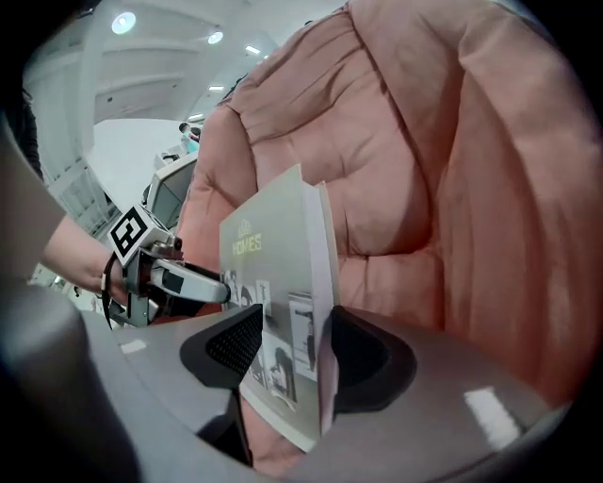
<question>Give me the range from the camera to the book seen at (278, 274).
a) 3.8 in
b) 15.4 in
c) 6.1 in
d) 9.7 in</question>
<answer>a</answer>
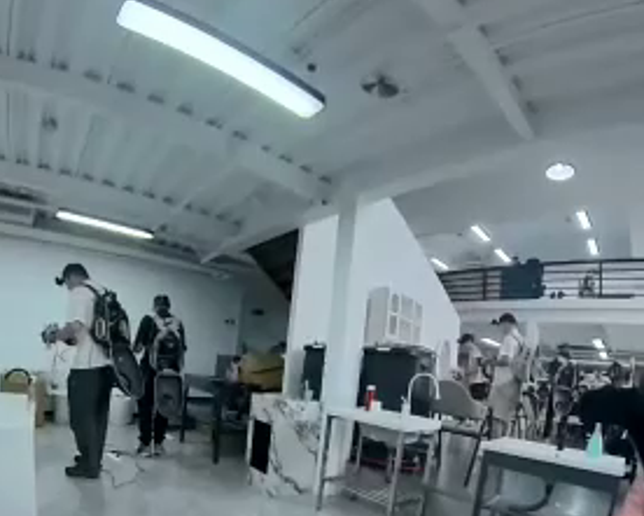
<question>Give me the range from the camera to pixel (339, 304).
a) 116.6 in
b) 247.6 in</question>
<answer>a</answer>
